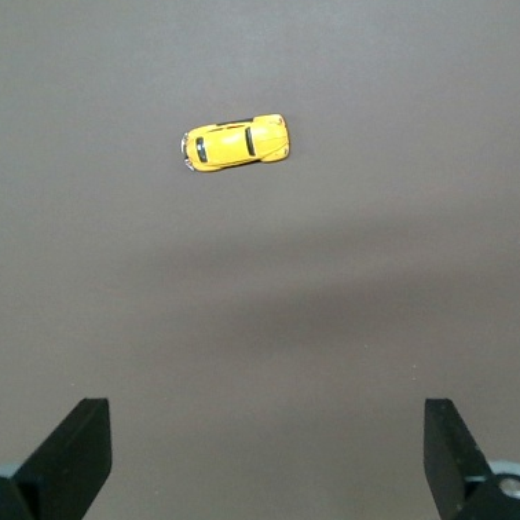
- The yellow beetle car at pixel (223, 145): how far in front of the fingers, along the direction the hand points in centimetres? Roughly is fine.
- 39 centimeters
- Should the hand be moved left or right to match up with the yellow beetle car at pixel (223, 145)?
- left
- My hand camera: how far up or down to the yellow beetle car at pixel (223, 145) from my aim in centimetres? Roughly is fine.
- up 9 centimeters
